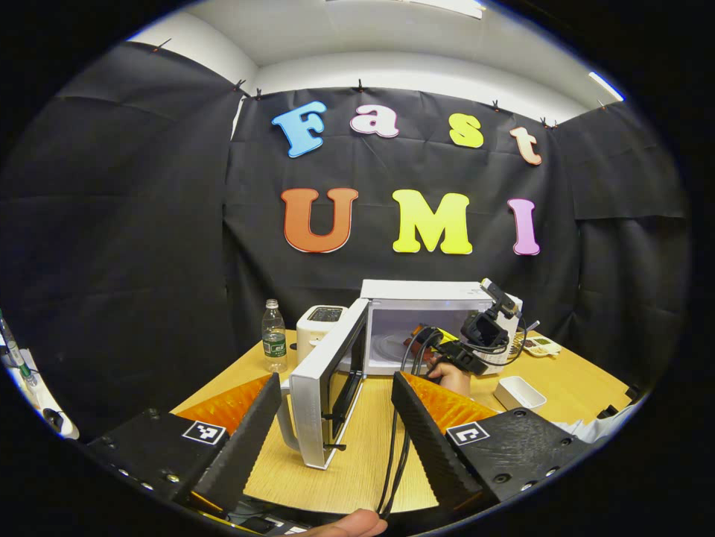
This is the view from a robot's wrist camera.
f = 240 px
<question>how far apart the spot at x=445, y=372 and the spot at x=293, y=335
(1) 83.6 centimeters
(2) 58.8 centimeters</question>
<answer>2</answer>
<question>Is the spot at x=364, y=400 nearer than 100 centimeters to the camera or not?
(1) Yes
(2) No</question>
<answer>1</answer>
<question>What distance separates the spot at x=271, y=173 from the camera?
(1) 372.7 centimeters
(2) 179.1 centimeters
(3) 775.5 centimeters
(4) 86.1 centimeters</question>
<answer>4</answer>
